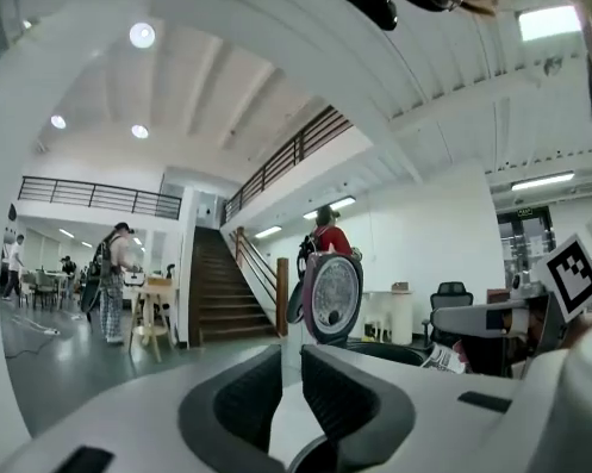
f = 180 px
Could you estimate how far the spot at pixel (260, 311) is from the camera? Answer in m.

3.00 metres

From where this photo was taken, how far away is the spot at pixel (141, 201)? Answer in m.

4.12 metres

Could you estimate how far the spot at pixel (255, 125) is from the camera? Answer in m.

5.01 metres

how far behind the spot at pixel (244, 93), depth-wise, is the spot at pixel (268, 120)? Answer in m.

0.85 metres

The spot at pixel (449, 263) closer than 1 metre to the lens? Yes or no?

no

